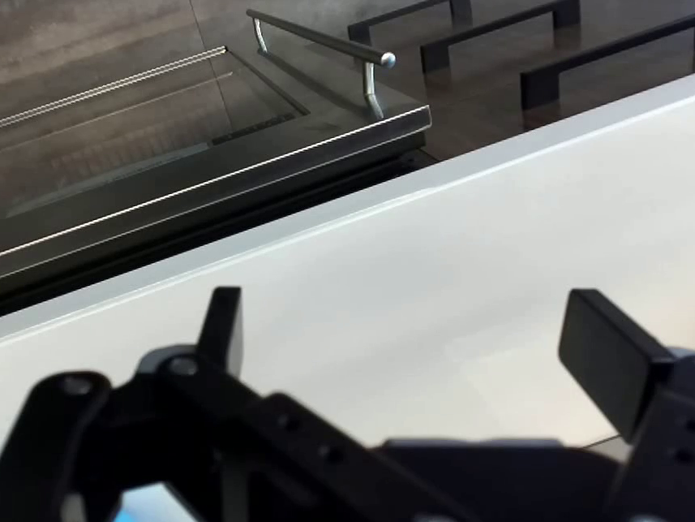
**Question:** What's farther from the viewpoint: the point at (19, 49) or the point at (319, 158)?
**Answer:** the point at (19, 49)

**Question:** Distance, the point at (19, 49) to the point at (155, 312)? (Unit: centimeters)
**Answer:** ~97.3 cm

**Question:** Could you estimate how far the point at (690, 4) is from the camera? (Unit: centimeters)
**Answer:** ~75.0 cm

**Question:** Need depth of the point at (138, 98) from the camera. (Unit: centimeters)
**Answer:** ~94.7 cm

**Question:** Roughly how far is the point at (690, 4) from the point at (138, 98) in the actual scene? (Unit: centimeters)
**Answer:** ~77.6 cm

